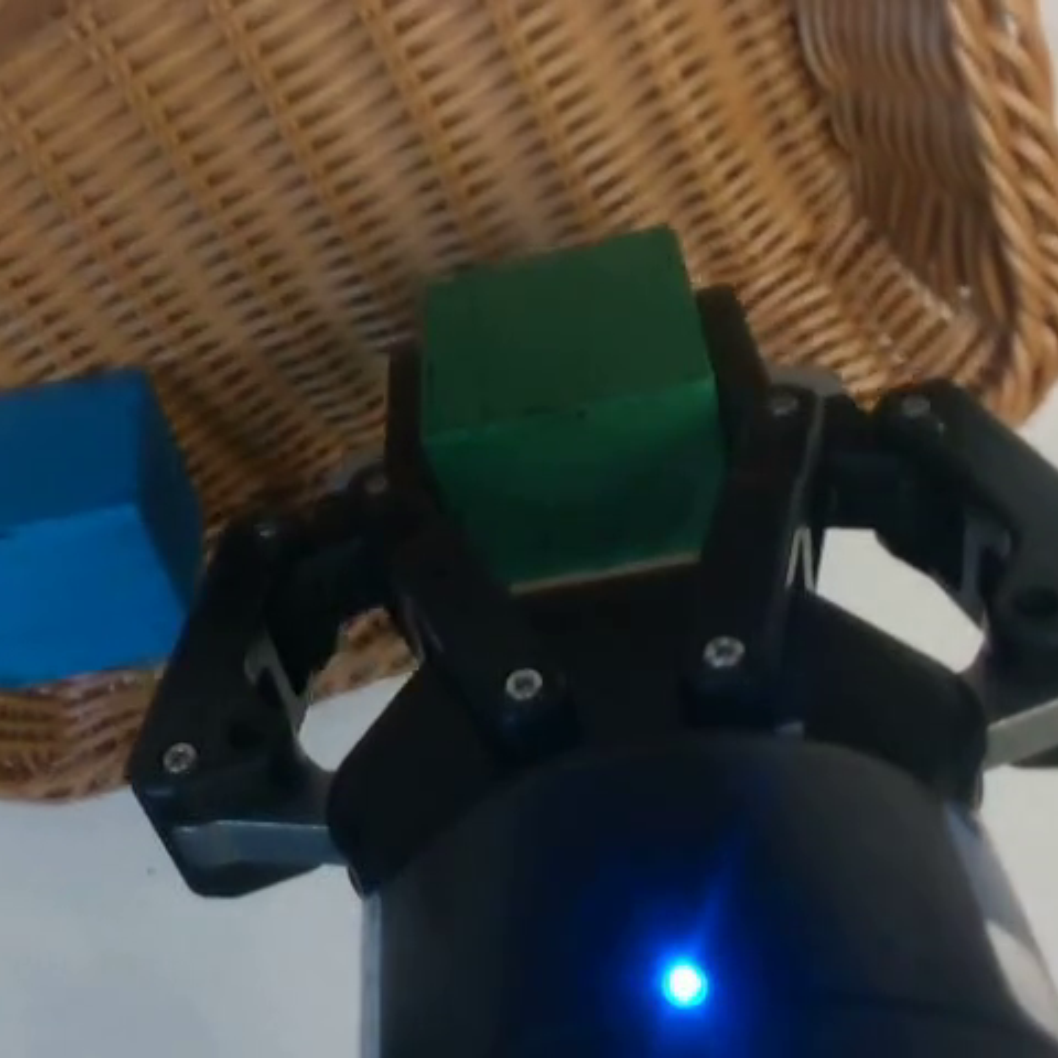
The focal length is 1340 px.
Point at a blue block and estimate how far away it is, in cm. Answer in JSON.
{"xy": [58, 534], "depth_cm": 28.3}
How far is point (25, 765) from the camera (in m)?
0.356
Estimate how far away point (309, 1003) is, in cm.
55.3
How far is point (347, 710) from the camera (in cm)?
42.9
